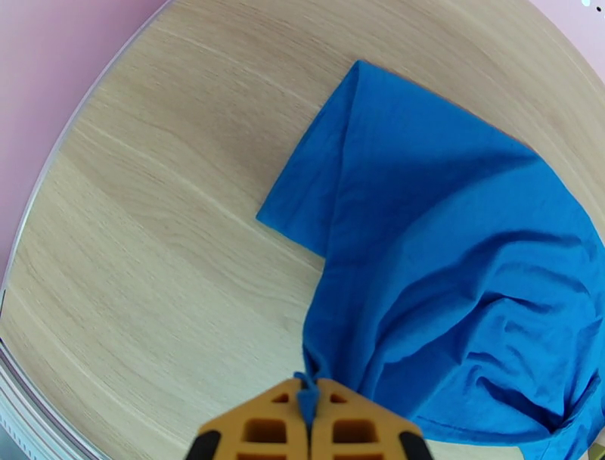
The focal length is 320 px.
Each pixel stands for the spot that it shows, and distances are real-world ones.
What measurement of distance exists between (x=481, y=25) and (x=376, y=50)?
134 millimetres

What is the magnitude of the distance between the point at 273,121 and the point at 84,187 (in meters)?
0.16

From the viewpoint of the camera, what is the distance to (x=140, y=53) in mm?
207

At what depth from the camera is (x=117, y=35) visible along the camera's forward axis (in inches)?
9.05

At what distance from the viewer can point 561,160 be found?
0.22 meters

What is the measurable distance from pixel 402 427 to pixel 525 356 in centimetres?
22.7

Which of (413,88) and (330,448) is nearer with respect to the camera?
(330,448)

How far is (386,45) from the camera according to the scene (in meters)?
0.21

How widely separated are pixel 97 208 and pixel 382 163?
215mm

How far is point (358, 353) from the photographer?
0.640 feet

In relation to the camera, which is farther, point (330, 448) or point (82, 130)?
point (82, 130)

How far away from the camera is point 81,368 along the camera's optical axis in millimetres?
199

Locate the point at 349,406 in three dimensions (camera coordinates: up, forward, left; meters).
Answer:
(-0.043, 0.072, -0.011)

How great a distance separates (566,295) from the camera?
20.6cm

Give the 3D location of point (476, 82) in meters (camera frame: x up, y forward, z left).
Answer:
(0.132, 0.217, -0.146)

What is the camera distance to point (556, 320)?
0.20 m

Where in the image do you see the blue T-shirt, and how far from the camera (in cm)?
(454, 265), 20.6 cm
